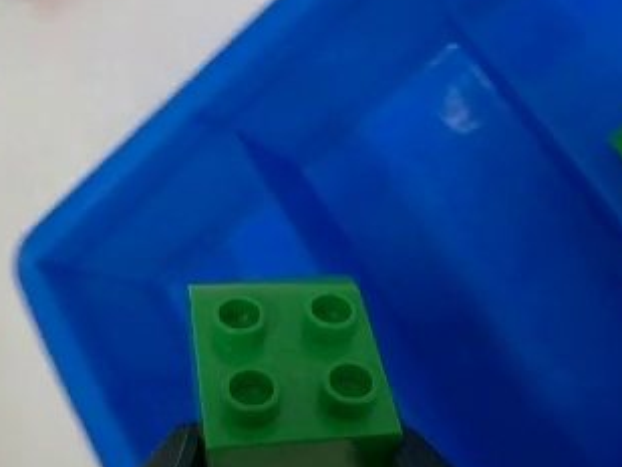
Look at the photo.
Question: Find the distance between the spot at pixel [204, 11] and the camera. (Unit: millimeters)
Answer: Estimated at 373 mm.

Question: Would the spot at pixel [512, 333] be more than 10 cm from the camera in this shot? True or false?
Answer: True.

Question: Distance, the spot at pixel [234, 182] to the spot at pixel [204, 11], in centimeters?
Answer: Estimated: 10.6 cm.

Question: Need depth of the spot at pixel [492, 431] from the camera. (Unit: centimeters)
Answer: That's 27.8 cm.

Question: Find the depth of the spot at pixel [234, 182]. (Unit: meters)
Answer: 0.308 m from the camera.

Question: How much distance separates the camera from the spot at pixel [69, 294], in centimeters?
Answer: About 28.5 cm from the camera.

